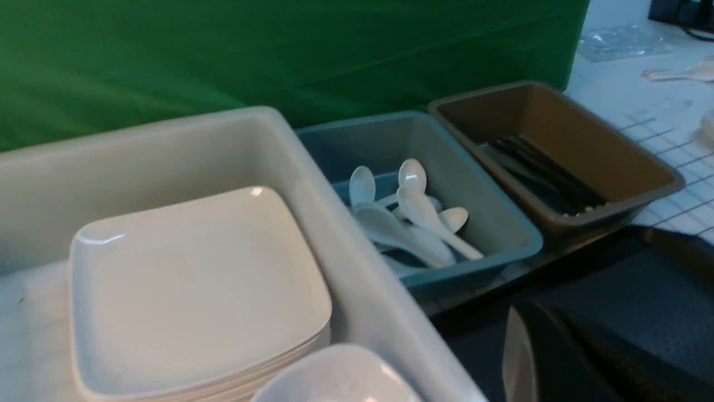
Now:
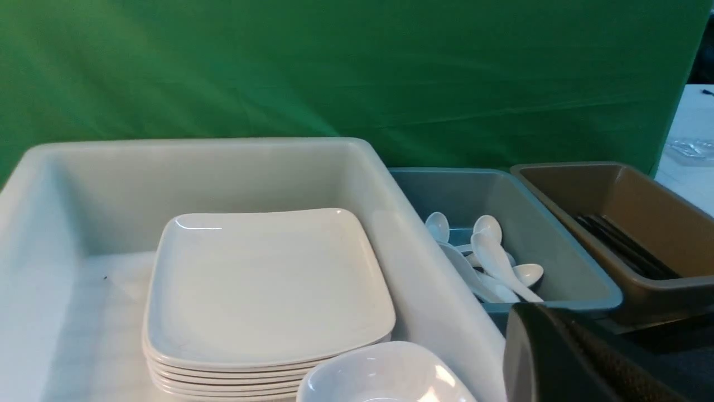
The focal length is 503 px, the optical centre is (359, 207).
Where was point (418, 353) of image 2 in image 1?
[360, 356]
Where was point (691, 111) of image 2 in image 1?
out of view
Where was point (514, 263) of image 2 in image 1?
[440, 208]
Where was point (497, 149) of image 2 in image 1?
[413, 88]
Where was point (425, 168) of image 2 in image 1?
[342, 122]
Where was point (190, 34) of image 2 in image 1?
[46, 24]
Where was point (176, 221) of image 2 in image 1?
[81, 236]
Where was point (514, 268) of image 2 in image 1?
[440, 215]
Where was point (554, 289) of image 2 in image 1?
[478, 229]
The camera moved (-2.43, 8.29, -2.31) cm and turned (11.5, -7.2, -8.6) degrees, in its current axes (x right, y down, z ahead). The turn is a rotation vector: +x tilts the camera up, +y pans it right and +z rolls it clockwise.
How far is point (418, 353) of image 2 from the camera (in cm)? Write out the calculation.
Match in image 1: (360, 356)
Lens distortion: small
With the camera's turn undone = (360, 356) rotated by (-11.5, 7.2, 8.6) degrees = (394, 479)
Parallax in y = 479 - 353 = 126 px
Pixels from centre = 479 - 207 = 272 px
Depth = (focal length · move down - pixels from centre · move ahead) / parallax = (503 · 8.29 - 272 · (-2.31)) / 126 = (4169.87 - (-628.32)) / 126 = 4798.19 / 126 = 38.1 cm
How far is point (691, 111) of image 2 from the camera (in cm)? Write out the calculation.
Match in image 1: out of view, so can't triangulate
Depth by eye ≈ 144.6 cm
